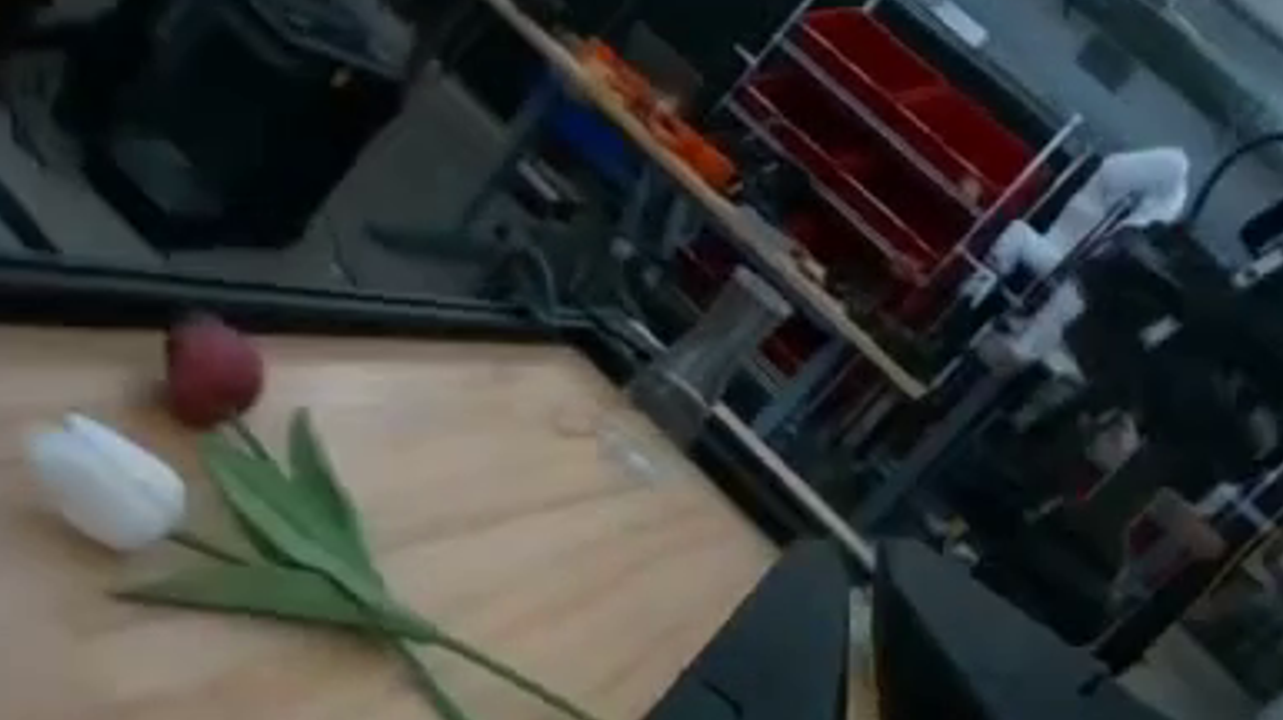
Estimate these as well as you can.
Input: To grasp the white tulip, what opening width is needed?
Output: approximately 2.8 cm
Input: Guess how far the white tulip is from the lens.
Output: approximately 31.7 cm
